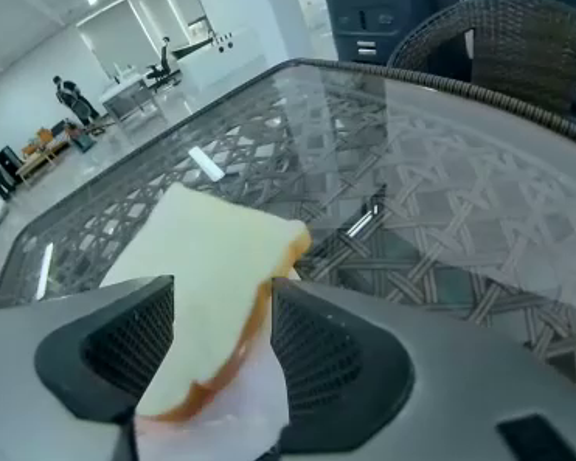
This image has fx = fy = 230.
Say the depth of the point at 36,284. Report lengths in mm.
199 mm
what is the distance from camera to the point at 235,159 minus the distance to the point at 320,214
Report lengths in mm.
70 mm
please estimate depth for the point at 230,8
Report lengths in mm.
3812 mm
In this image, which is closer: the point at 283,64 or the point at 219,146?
the point at 219,146
